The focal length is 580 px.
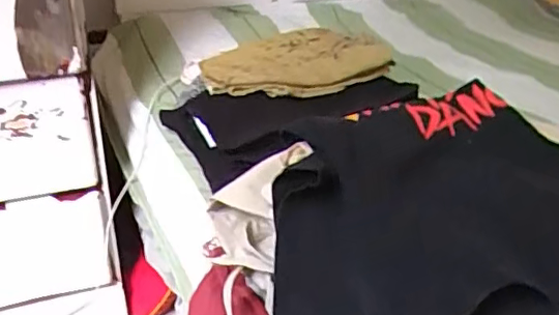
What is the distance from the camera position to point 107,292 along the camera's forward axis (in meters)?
1.010

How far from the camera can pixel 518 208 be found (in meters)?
0.431

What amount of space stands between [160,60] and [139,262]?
41.1 cm

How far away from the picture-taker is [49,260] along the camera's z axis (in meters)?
0.926

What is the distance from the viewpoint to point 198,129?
30.02 inches

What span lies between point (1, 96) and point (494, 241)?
25.82 inches

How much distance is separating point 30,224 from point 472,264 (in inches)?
28.80

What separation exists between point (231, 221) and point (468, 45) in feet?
3.386

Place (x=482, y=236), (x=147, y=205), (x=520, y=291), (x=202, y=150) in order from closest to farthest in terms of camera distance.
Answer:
(x=520, y=291), (x=482, y=236), (x=202, y=150), (x=147, y=205)

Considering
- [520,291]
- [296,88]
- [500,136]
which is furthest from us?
[296,88]

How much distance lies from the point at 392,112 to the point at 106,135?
534 mm

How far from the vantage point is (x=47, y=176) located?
867 millimetres

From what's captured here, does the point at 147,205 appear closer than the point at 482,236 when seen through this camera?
No

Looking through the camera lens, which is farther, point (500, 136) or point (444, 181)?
point (500, 136)

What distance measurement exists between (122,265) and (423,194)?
2.330 ft

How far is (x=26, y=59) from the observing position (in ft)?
2.477

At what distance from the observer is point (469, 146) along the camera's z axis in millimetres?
519

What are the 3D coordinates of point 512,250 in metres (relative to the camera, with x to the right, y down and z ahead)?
(0.156, 0.062, 0.386)

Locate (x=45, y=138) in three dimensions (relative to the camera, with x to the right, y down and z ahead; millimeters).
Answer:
(-339, -28, 833)

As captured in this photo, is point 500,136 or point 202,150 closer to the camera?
point 500,136

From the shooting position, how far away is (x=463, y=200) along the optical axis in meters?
0.449

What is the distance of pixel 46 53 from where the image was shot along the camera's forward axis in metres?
0.751

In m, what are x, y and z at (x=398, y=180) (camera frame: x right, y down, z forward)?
(0.096, 0.019, 0.467)
